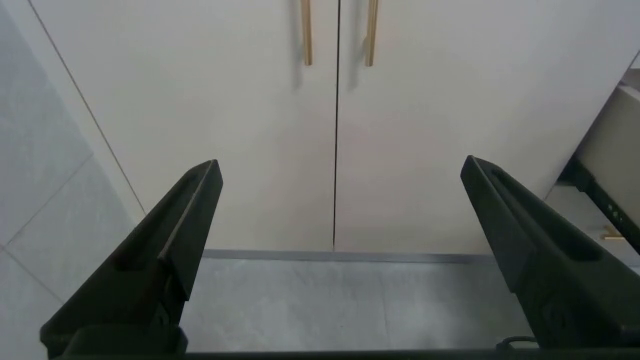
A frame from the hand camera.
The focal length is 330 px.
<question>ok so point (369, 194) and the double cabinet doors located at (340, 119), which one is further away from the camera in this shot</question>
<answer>Point (369, 194).</answer>
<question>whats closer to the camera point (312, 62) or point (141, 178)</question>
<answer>Point (312, 62).</answer>
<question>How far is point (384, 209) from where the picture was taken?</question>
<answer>65.0 centimetres.</answer>
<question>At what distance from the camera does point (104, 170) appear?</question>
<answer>57.9 centimetres.</answer>
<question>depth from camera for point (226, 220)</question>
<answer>67.4 centimetres.</answer>
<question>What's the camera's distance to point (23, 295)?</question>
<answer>45.5 centimetres.</answer>
